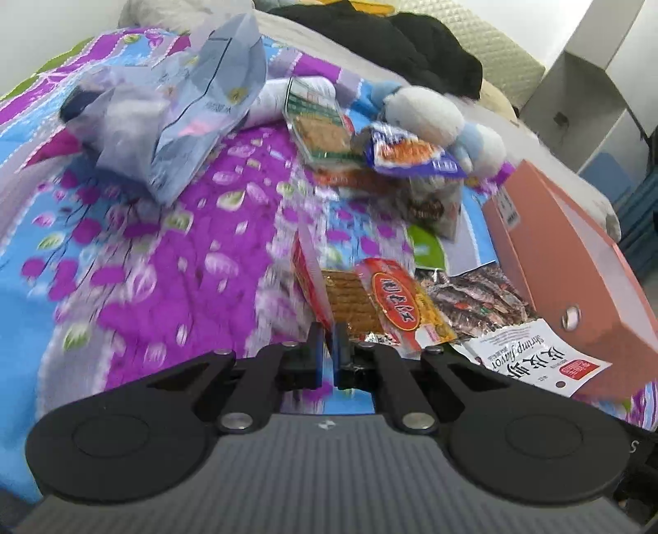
<question>What's the camera's distance to point [337, 198] (centimeters)? Digits only.</question>
<answer>31.9</answer>
<question>Give the pixel coordinates of a red snack packet.</question>
<answer>[314, 283]</answer>
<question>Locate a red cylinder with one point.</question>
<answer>no red cylinder in this image</answer>
